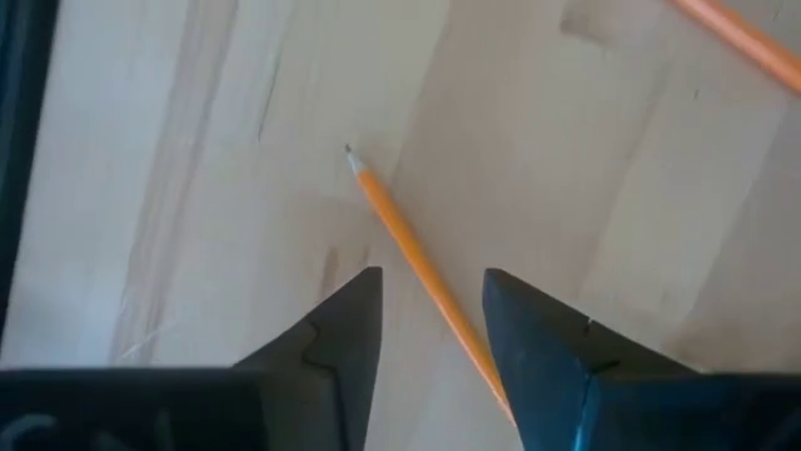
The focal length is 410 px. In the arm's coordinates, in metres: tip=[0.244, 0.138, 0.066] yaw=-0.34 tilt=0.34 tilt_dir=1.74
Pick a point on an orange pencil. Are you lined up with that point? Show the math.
Orange pencil: pixel (413, 266)
Where the gripper would land: (451, 259)
Gap right in the image ≈ -0.016 m
Gap up in the image ≈ -0.003 m
Image right, in the arm's axes = (cos(yaw), sin(yaw)) = (cos(-0.34), sin(-0.34)) = (0.943, -0.333)
Image up, in the arm's axes = (-sin(yaw), cos(yaw)) = (0.333, 0.943)
Move = gap right × image right + gap up × image up = -0.016 × (0.943, -0.333) + (-0.003) × (0.333, 0.943) = (-0.016, 0.002) m
New position = tip + move = (0.244, 0.138) + (-0.016, 0.002) = (0.228, 0.140) m
Distance to move = √((-0.016)² + 0.002²) = 0.016 m
Lined up (within 0.02 m)? 0.016 < 0.02, so yes
